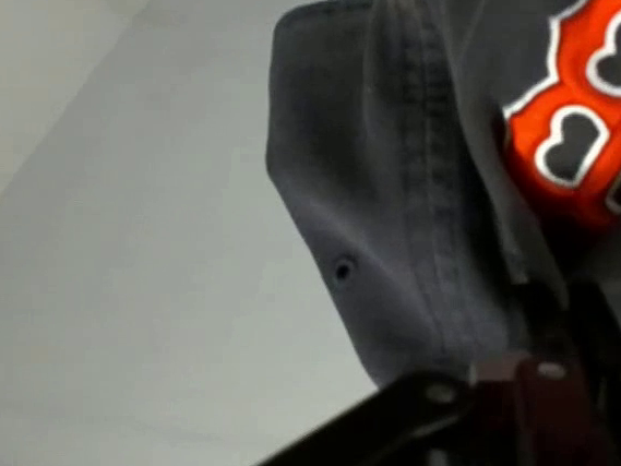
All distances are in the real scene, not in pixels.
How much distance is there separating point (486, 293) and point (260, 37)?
3.089 ft

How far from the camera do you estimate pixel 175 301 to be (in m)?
0.875

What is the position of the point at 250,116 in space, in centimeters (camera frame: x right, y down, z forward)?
(-6.9, -14.0, 98.9)

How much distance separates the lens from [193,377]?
2.640ft

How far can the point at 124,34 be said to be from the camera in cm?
122.7

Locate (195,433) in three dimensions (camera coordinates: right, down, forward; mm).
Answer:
(-105, 189, 763)

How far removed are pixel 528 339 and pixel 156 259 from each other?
811 millimetres

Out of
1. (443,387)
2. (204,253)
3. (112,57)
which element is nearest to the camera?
(443,387)

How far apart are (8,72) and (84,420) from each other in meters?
0.517

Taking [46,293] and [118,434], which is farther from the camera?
[46,293]

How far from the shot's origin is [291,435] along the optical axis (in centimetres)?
71.1

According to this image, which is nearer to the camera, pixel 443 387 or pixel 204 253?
pixel 443 387

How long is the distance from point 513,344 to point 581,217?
0.031m

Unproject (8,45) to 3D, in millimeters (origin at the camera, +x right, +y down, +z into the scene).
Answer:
(-387, -242, 1118)

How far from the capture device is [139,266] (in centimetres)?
93.4

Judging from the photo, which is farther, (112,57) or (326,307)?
(112,57)

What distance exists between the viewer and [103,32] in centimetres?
121.3

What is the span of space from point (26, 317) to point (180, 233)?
210mm

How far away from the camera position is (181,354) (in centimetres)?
82.9

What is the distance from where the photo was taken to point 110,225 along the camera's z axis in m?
1.000

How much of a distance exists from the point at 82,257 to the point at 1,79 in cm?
29.6

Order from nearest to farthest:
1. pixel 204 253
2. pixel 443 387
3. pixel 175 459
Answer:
pixel 443 387, pixel 175 459, pixel 204 253

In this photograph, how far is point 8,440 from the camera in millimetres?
878
